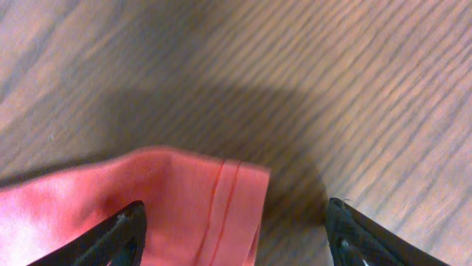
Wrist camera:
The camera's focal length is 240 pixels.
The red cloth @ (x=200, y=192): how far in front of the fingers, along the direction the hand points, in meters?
0.007 m or so.
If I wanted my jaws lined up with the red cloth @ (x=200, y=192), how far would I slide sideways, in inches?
Looks like 0.5 in left.
